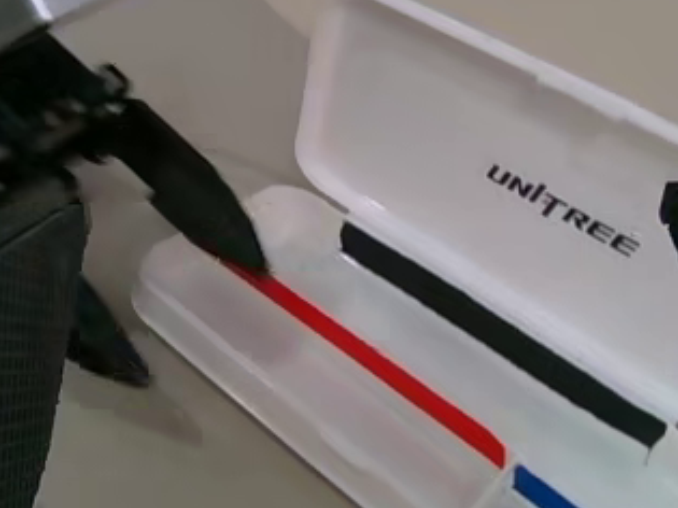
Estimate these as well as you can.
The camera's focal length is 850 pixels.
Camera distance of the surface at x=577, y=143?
Around 27.0 cm
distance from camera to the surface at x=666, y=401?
Around 28.6 cm
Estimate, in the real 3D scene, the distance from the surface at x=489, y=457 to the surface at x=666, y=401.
Around 6.1 cm
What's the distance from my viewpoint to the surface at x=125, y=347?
Around 27.4 cm
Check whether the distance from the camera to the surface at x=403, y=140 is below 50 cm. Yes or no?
Yes
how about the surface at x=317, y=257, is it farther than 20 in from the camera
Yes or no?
No
